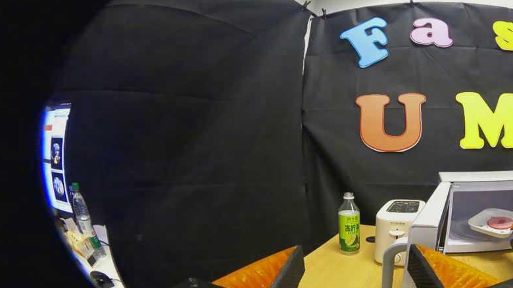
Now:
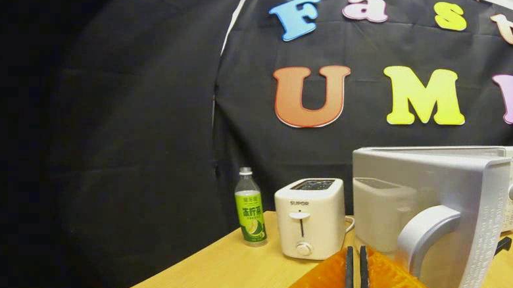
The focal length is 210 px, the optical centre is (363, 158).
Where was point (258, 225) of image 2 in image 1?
[356, 238]
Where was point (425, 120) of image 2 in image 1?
[493, 144]
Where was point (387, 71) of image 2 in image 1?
[458, 97]
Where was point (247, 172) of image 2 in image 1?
[350, 197]
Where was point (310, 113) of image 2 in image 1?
[392, 139]
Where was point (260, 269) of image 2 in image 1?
[357, 273]
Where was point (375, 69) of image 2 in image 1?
[448, 95]
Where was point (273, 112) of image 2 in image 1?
[358, 137]
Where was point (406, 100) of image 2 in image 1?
[476, 125]
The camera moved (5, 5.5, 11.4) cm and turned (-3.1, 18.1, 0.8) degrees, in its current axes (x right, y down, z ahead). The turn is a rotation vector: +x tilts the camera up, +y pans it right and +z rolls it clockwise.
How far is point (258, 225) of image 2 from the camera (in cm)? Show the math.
Match in image 1: (356, 238)
Lens distortion: too large to triangulate
Estimated depth ~ 40.8 cm
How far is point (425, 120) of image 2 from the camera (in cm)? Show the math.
Match in image 1: (493, 144)
Lens distortion: too large to triangulate
Estimated depth ~ 87.3 cm
